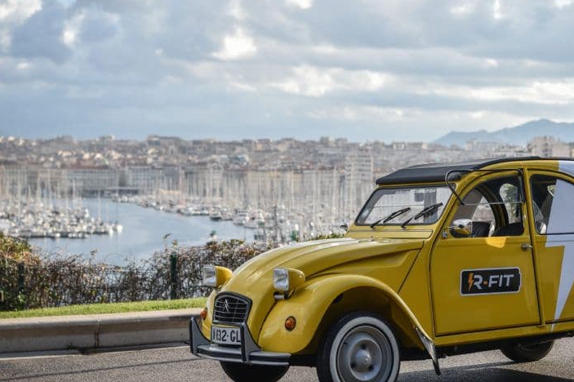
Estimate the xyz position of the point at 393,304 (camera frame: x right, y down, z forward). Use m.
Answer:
(0.89, 0.95, 8.23)

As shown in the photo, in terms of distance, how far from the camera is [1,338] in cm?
1153

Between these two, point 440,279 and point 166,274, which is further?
point 166,274

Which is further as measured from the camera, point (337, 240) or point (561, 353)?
point (561, 353)

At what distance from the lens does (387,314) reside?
8.44 metres

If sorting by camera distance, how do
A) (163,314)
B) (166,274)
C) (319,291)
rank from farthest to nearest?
(166,274) → (163,314) → (319,291)

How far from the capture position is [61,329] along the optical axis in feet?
38.8

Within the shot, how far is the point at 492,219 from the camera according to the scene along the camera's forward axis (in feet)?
30.5

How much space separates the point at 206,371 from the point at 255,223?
58.0 meters

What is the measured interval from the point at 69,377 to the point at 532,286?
4.65m

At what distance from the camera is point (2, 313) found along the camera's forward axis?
1367cm

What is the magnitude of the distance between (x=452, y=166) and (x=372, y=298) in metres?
1.68

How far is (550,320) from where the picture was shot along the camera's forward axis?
8.94 m

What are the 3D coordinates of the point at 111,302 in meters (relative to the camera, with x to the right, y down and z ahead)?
(-2.84, 1.80, 16.14)

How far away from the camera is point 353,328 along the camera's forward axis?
26.3 ft

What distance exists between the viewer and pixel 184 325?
1235 cm

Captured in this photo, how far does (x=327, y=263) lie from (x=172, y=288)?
8200 mm

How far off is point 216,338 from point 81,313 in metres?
5.53

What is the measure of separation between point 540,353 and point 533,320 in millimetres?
1856

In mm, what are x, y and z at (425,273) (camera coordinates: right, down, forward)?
(1196, 708, 8473)

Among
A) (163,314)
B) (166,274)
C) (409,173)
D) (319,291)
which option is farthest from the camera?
(166,274)

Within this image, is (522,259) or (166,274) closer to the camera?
(522,259)

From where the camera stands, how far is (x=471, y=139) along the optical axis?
178 ft
